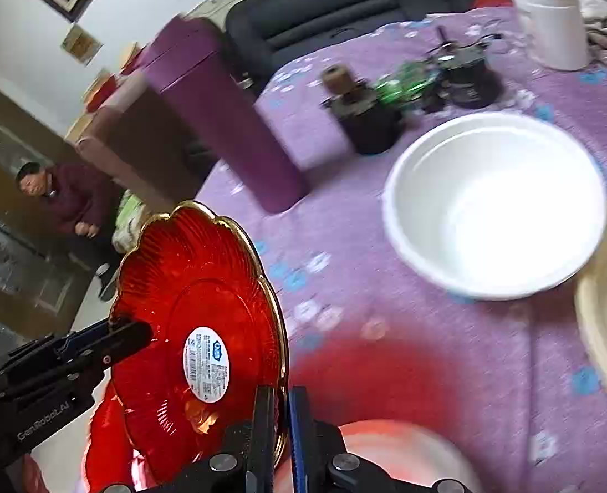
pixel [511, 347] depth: 18.1 cm.
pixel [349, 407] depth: 21.6 cm.
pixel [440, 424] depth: 17.8 cm.
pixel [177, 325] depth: 20.0 cm.
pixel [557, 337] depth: 16.7 cm.
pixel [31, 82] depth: 206.2 cm.
